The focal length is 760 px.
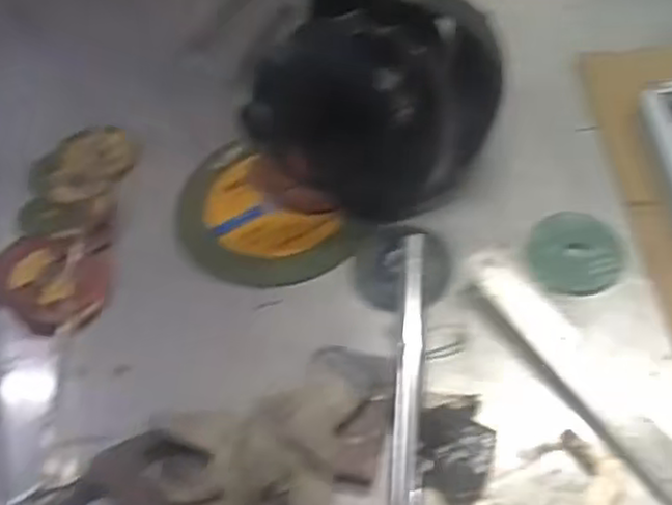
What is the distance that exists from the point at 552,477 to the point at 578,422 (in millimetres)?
56

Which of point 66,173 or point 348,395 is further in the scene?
point 66,173

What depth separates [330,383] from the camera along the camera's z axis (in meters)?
0.608

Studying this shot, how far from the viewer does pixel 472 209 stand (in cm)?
74.8

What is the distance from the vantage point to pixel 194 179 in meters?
0.810

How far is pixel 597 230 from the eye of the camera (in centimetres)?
70.9

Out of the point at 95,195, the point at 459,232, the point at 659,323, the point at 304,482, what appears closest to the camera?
the point at 304,482

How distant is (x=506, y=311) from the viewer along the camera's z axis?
651mm

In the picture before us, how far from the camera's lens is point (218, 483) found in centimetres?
61.7

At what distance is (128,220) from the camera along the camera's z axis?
784 mm

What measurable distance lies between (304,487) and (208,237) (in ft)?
0.945

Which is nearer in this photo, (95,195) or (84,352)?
(84,352)

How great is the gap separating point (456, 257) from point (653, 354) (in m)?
0.197

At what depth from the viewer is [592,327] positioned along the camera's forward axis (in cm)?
63.7

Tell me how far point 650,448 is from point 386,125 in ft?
1.328

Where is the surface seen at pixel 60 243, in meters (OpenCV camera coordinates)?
(-0.268, -0.009, 0.773)

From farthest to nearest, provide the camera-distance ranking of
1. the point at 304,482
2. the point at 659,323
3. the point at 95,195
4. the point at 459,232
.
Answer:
the point at 95,195, the point at 459,232, the point at 659,323, the point at 304,482

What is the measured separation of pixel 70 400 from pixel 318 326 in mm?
222

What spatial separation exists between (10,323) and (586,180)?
57.3 cm

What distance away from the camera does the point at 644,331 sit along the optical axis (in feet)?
2.107

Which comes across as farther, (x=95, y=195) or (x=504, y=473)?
(x=95, y=195)

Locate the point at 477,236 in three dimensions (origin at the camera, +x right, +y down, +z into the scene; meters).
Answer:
(0.138, -0.015, 0.731)

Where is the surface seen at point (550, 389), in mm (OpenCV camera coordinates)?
(183, 117, 639)
